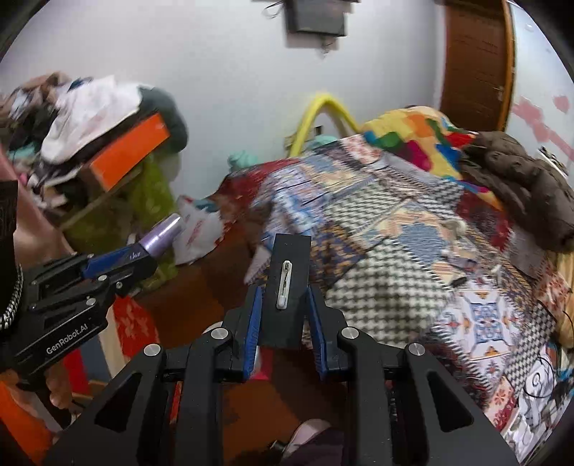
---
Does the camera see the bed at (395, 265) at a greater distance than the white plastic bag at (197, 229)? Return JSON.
{"value": false}
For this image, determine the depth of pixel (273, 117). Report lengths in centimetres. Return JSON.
{"value_cm": 117.5}
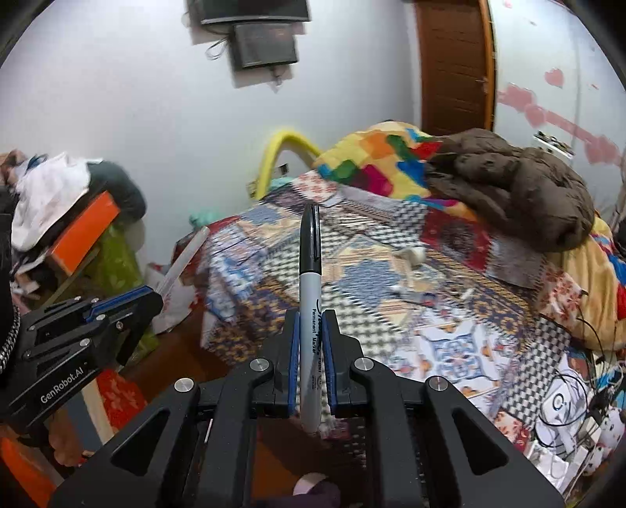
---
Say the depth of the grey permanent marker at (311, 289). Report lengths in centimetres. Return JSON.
{"value_cm": 12.4}
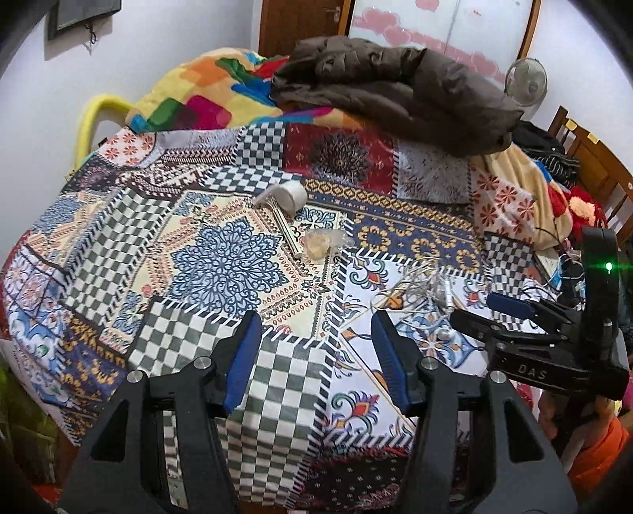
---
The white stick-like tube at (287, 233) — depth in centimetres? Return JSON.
{"value_cm": 27.6}
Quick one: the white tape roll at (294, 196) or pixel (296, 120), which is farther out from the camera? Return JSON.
{"value": "pixel (296, 120)"}
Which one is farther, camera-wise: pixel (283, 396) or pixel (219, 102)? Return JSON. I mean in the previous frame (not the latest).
{"value": "pixel (219, 102)"}
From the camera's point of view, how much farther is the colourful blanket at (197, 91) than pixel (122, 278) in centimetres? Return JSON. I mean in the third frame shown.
{"value_cm": 23.2}
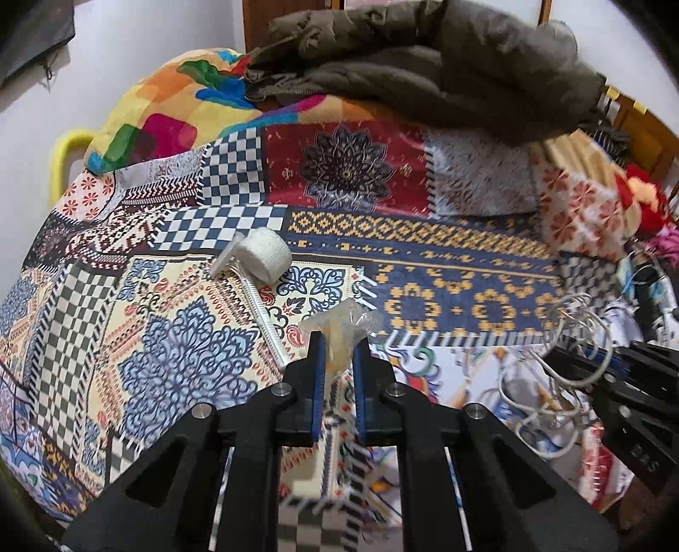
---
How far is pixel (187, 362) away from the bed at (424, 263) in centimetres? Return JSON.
{"value_cm": 20.1}
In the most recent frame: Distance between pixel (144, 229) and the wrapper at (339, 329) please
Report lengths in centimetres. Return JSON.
{"value_cm": 26.8}
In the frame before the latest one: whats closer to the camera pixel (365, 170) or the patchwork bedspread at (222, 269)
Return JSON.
{"value": "patchwork bedspread at (222, 269)"}
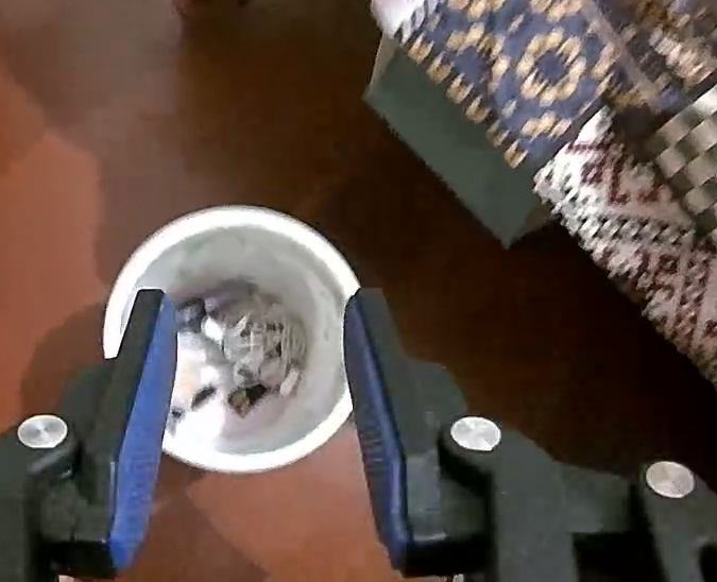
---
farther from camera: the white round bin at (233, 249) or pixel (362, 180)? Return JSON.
{"value": "pixel (362, 180)"}
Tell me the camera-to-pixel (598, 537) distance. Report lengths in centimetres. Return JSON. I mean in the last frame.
{"value_cm": 7.8}
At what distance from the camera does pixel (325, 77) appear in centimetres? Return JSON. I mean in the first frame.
{"value_cm": 114.5}
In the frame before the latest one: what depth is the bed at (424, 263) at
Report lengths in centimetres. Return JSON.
{"value_cm": 20.8}
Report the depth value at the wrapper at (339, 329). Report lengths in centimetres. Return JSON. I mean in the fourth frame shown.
{"value_cm": 11.2}
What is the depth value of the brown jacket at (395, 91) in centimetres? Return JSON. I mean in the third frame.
{"value_cm": 33.6}
